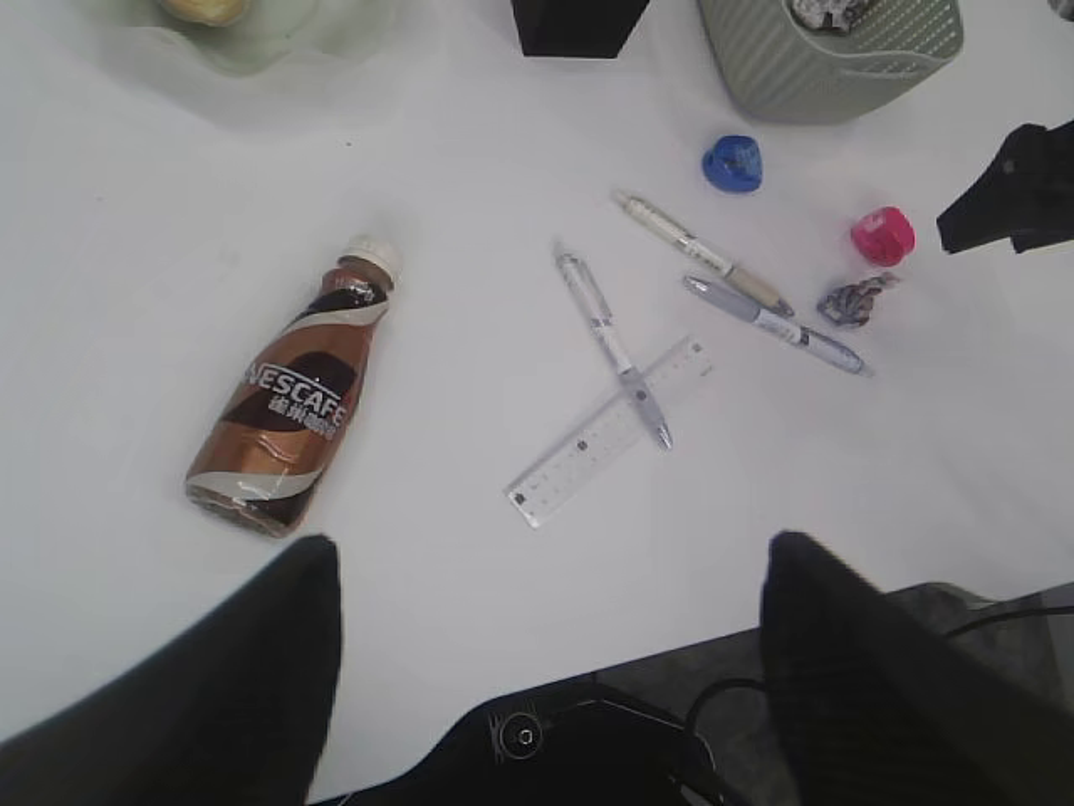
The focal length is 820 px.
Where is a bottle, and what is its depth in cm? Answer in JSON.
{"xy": [259, 469], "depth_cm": 38.2}
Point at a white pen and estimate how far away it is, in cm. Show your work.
Pixel: (646, 214)
Edge pixels: (615, 193), (793, 314)
Span in pixels = √((793 - 615)² + (314 - 193)²) = 215 px
Actual span ≈ 14.7 cm
Depth = focal length × actual span / span in pixels = 820 × 14.7 / 215 = 56.1 cm
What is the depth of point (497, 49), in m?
0.560
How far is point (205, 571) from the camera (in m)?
0.416
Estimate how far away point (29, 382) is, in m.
0.416
